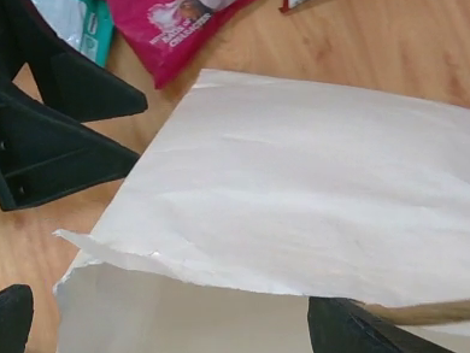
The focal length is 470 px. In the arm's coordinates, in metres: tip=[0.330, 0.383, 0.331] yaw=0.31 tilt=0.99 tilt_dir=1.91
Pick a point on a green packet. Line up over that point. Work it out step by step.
Green packet: pixel (77, 16)
Where the gripper would land: (195, 294)
Error right in the image ≈ -0.112 m
Error up in the image ≈ 0.267 m
Image right, in the arm's axes = (cos(yaw), sin(yaw)) = (cos(0.31), sin(0.31)) = (0.952, 0.305)
Image up, in the arm's axes = (-sin(yaw), cos(yaw)) = (-0.305, 0.952)
Move = error right · image right + error up · image up = -0.112 · (0.952, 0.305) + 0.267 · (-0.305, 0.952) = (-0.188, 0.220) m
Target = tip + move = (0.330, 0.383) + (-0.188, 0.220) = (0.142, 0.603) m
Distance to move = √((-0.188)² + 0.220²) = 0.289 m
Lined up before moving (within 0.02 m)? 0.289 ≥ 0.02, so no
